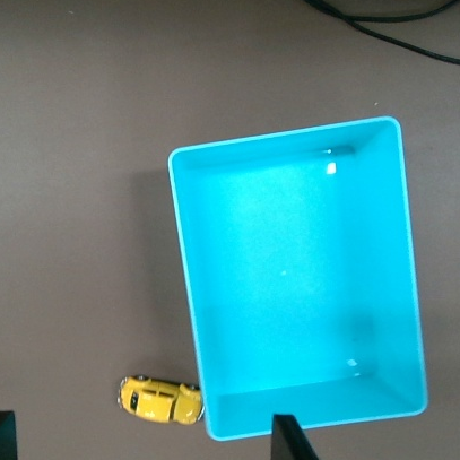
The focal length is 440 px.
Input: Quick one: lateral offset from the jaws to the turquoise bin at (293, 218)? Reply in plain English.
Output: The lateral move that lines the hand up with the turquoise bin is 0.162 m right.
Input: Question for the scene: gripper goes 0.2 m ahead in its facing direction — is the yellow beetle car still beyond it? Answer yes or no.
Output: Yes.
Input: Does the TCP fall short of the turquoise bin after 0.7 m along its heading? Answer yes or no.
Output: No.
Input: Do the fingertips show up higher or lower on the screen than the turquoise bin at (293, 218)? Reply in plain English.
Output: In the camera image, the fingertips appear lower than the turquoise bin at (293, 218).
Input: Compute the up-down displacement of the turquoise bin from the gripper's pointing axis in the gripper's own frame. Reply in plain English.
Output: According to the wrist camera, the turquoise bin sits relative to the claw's center line at 0.073 m up.
